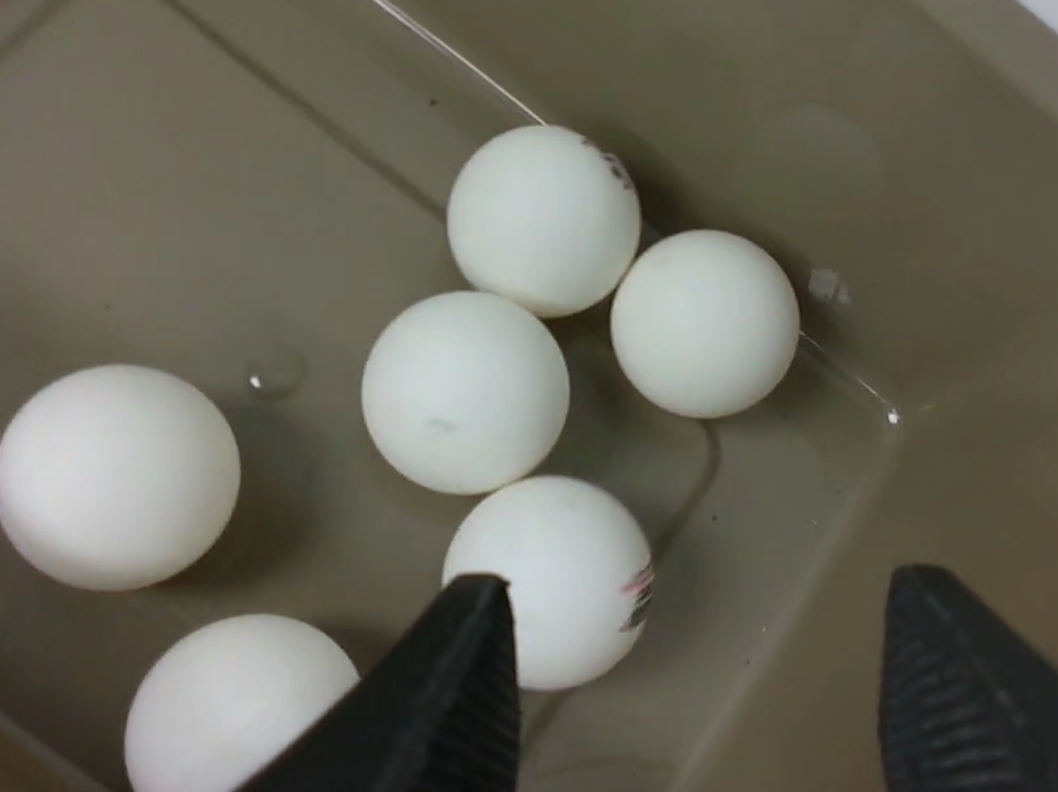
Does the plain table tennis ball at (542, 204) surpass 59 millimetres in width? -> No.
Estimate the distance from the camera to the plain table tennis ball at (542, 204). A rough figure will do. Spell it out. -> Two hundred thirty millimetres.
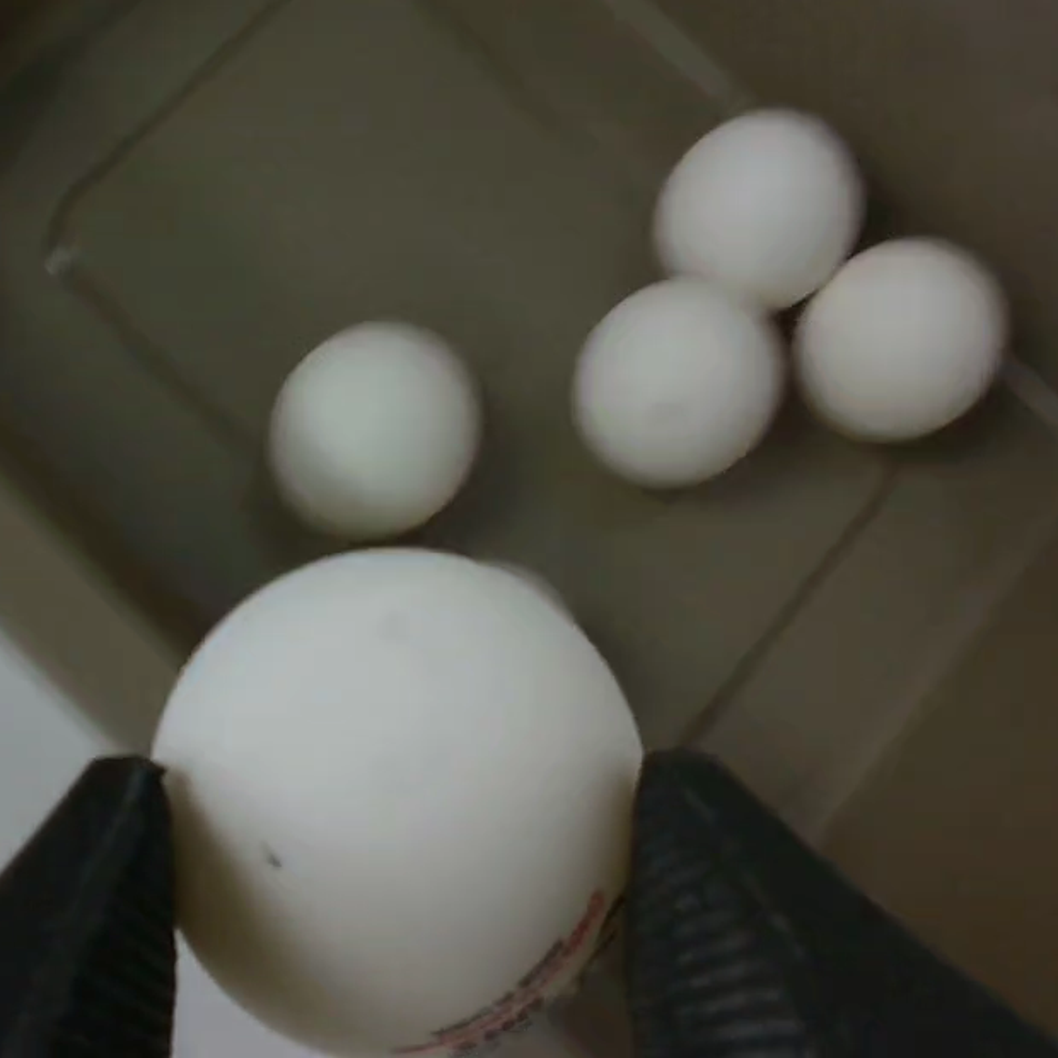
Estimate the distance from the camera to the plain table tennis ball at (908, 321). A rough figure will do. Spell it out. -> Three hundred eleven millimetres.
